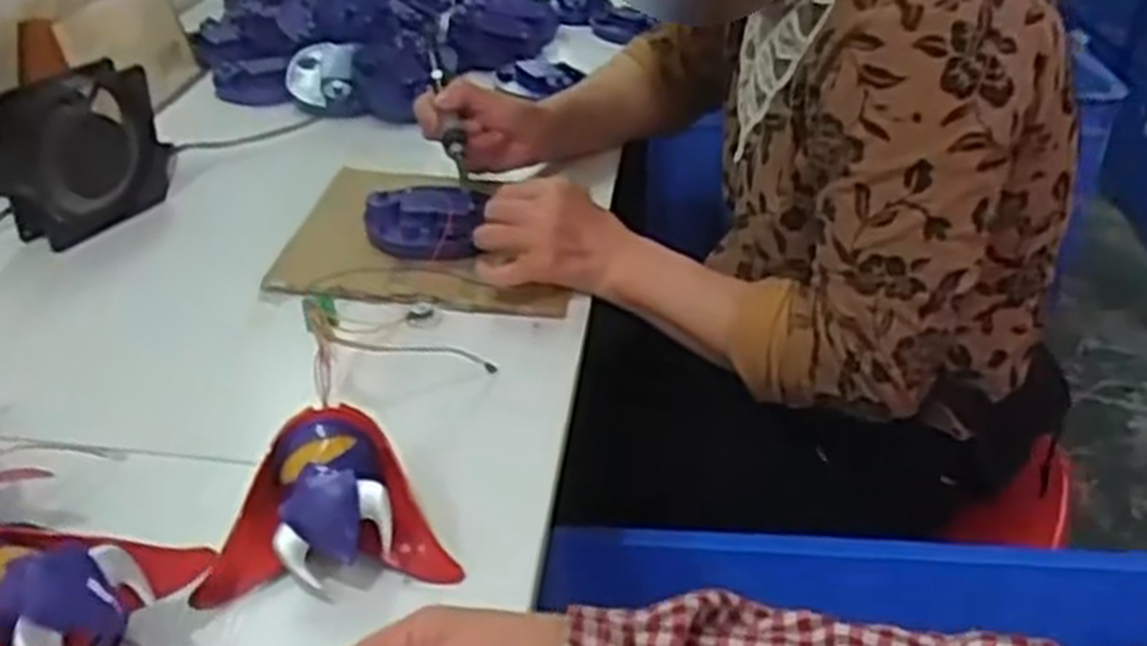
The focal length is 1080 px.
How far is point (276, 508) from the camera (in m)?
0.533
